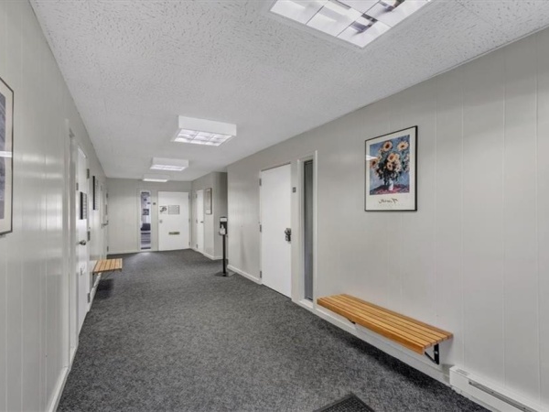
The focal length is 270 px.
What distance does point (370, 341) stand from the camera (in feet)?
8.80

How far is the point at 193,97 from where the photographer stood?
2454 millimetres

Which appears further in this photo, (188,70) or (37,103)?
(188,70)

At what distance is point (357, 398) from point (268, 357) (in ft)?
2.76

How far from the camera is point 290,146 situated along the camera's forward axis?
394 cm

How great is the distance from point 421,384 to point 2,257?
8.70 ft

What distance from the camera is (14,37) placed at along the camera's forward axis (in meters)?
1.16

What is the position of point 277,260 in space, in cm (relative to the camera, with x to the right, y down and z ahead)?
(6, 87, 436)

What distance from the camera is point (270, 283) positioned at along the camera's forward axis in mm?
4551

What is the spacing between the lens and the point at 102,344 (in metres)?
2.72

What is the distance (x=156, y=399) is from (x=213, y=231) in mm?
5305

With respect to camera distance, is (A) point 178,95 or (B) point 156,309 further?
(B) point 156,309

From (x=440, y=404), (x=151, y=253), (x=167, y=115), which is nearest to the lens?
(x=440, y=404)

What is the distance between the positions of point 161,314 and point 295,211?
2.19m

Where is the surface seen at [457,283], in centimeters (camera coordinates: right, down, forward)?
(136, 57, 198)

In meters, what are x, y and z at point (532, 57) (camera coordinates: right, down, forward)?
(1.57, -0.91, 1.61)

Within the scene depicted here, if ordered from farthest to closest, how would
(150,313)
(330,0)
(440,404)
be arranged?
(150,313) → (440,404) → (330,0)

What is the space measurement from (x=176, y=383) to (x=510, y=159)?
2.85 m

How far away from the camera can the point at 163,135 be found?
3.68 metres

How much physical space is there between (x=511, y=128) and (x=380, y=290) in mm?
1652

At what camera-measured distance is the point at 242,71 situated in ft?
6.60

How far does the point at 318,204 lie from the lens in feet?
11.1
